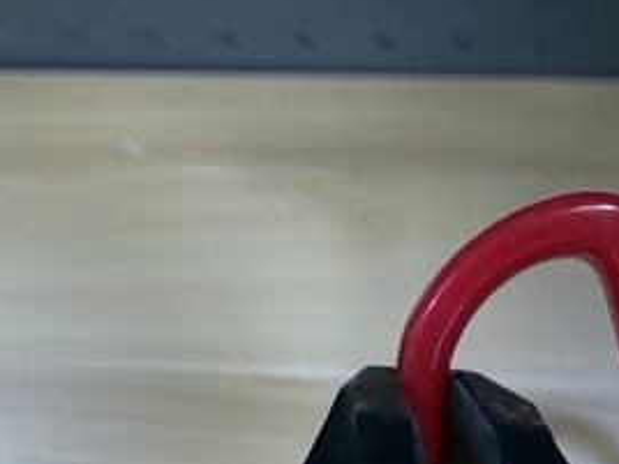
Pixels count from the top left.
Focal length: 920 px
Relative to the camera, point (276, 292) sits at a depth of 27.5 cm.
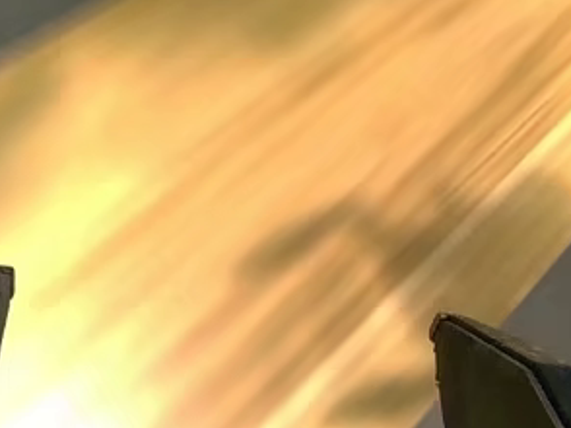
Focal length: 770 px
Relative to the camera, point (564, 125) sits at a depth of 51.8 cm.
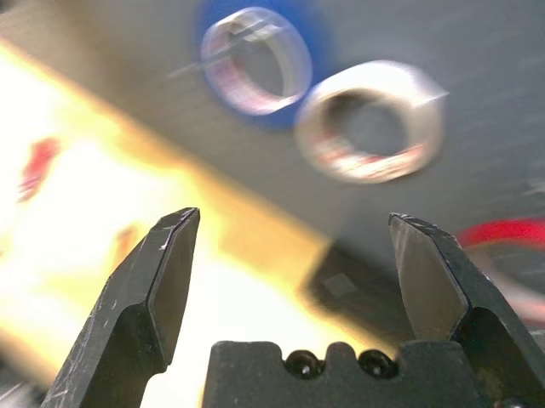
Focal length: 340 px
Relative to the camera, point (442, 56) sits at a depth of 19.6 cm.
